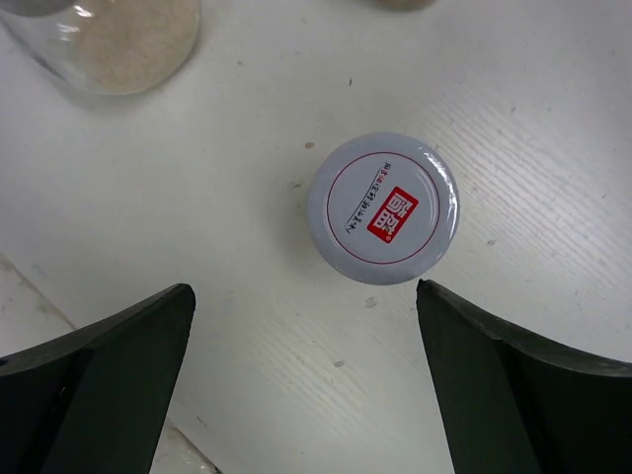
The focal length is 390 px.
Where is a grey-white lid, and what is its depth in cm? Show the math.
Location: (382, 207)
Endpoints: (308, 208), (458, 208)
Size in pixels = 458 − 308 = 150 px
True size ≈ 5.9 cm
Distance from the camera = focal length × true size / size in pixels = 390 × 5.9 / 150 = 15.3 cm
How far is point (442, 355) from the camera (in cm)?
11.9
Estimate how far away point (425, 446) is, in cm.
25.4
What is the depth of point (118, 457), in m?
0.095
